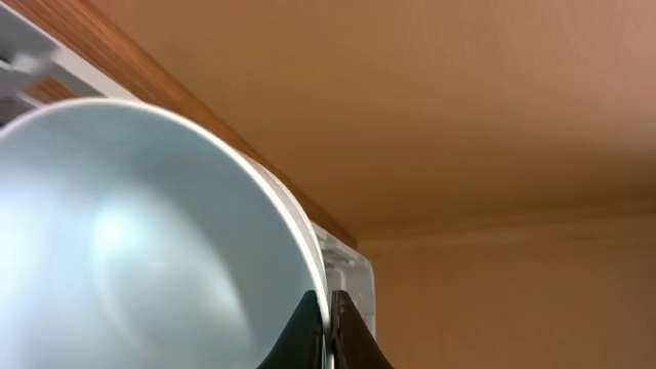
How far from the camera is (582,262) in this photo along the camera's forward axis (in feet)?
1.773

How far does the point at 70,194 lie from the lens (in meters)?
0.109

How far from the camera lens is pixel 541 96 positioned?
313 mm

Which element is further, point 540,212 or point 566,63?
point 540,212

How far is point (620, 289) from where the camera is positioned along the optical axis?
0.509 meters

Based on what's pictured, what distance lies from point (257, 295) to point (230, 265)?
0.58 inches

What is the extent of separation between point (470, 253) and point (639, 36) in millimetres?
435

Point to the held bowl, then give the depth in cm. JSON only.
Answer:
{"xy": [133, 236], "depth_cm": 11.9}

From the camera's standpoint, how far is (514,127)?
1.165ft

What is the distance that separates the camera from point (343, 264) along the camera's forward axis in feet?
1.463

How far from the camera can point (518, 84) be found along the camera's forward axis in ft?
0.991

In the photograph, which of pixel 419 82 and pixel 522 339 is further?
pixel 522 339

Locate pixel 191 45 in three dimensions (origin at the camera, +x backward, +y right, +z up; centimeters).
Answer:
(-28.3, -11.4, 11.8)

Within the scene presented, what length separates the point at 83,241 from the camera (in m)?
0.115

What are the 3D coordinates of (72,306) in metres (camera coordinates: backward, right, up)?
(-0.114, -0.087, -0.043)

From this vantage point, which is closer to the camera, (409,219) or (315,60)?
(315,60)

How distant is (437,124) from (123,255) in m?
0.322

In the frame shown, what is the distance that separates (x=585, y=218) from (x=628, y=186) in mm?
109
